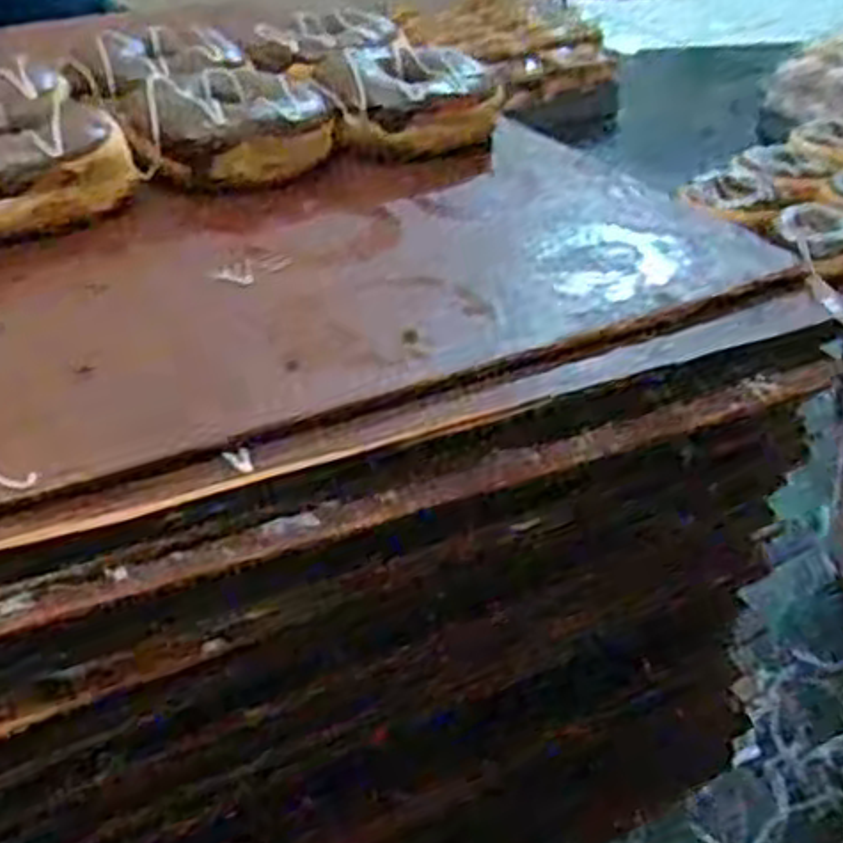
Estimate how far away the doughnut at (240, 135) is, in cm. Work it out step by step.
Edge pixels: (118, 118), (336, 110)
Actual size ≈ 10.2 cm
Apparent size = sqrt((336 - 118)^2 + (118 - 110)^2) = 218 px
Focal length ≈ 1220 px
Distance = focal length * actual size / apparent size = 1220 * 10.2 / 218 = 57.1 cm
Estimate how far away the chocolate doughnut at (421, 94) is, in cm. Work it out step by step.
Edge pixels: (335, 102), (504, 90)
Actual size ≈ 8.4 cm
Apparent size = sqrt((504 - 335)^2 + (102 - 90)^2) = 169 px
Distance = focal length * actual size / apparent size = 1220 * 8.4 / 169 = 60.6 cm
